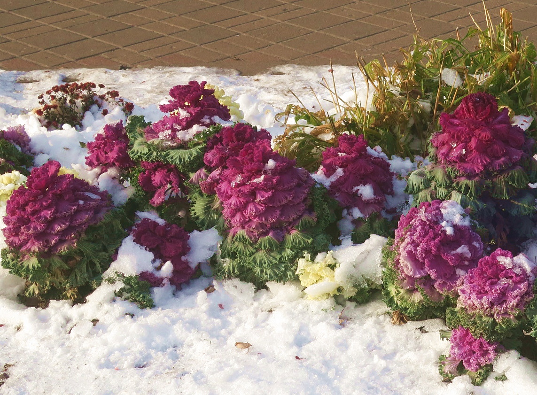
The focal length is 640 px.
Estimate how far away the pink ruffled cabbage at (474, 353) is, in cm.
264.3
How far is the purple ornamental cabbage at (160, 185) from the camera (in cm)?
347.9
